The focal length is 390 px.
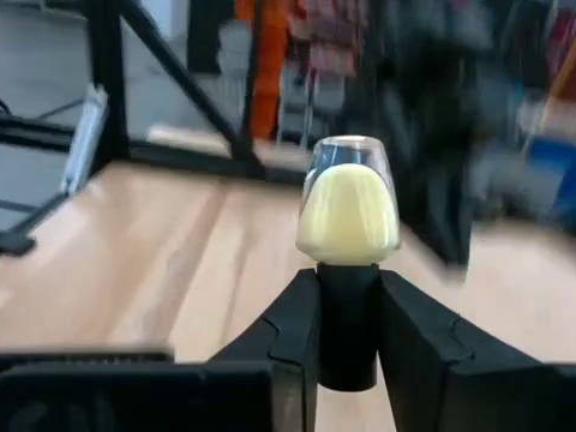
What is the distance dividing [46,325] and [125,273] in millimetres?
83

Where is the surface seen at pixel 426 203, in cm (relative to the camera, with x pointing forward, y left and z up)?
(28.3, -10.3, 0.9)

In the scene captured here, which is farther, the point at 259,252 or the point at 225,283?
the point at 259,252

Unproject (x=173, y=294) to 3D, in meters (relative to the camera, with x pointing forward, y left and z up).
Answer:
(0.372, 0.108, -0.074)

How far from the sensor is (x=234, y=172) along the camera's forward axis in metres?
0.601

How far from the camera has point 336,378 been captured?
0.299 feet

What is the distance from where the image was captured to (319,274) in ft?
0.322

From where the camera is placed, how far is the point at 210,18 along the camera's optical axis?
9.416 feet

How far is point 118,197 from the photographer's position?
20.06 inches

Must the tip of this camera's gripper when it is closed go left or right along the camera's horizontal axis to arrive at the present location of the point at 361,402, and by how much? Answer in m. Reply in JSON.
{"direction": "right", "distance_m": 0.042}

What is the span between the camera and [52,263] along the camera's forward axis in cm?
38.4

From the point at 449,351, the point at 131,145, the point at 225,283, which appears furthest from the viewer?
the point at 131,145

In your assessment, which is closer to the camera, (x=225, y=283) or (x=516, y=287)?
(x=225, y=283)

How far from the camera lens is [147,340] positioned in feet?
1.055

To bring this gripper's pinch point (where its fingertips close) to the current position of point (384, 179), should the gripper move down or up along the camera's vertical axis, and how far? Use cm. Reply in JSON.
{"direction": "up", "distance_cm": 2.9}

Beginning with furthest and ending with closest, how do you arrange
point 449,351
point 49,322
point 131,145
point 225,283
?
point 131,145 → point 225,283 → point 49,322 → point 449,351

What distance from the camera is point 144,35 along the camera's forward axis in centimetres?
51.2

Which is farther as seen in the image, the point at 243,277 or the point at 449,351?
the point at 243,277

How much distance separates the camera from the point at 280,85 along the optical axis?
2.168 meters

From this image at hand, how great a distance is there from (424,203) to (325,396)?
0.167 metres

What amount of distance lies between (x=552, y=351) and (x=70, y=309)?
459mm

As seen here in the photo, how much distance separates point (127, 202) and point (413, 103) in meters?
0.368

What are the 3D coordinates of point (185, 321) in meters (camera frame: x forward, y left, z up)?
(0.346, 0.090, -0.093)

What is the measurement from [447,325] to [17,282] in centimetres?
39.5

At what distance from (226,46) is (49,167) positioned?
6.558ft

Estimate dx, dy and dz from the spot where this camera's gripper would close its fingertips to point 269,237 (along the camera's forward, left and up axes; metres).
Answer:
(0.377, 0.038, -0.007)

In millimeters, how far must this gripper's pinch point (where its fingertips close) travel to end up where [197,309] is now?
277
